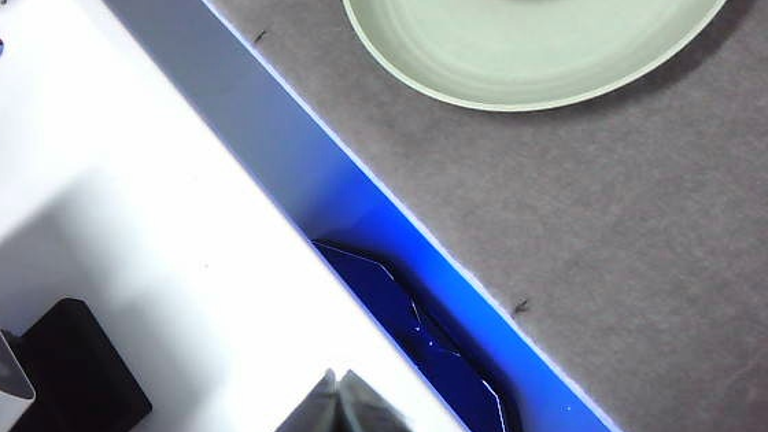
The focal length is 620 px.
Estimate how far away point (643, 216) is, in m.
0.293
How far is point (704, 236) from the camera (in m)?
0.283
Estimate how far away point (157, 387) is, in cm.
35.6
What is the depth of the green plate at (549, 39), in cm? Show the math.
True size ≈ 16.8 cm
Opposite edges: (353, 27), (704, 27)
Size in pixels = 704 - 353 = 351 px
Depth = focal length × true size / size in pixels = 620 × 16.8 / 351 = 29.7 cm
